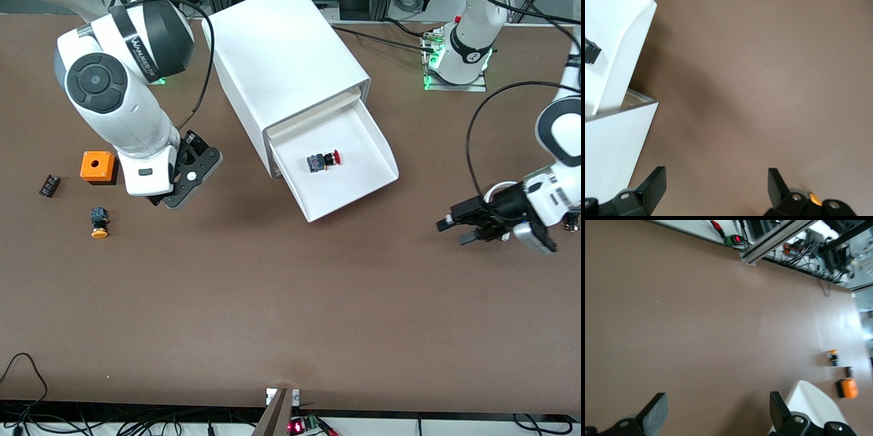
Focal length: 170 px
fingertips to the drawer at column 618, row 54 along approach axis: 4.7 in
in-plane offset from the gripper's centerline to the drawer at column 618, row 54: Left by 6.2 in, up by 5.1 in
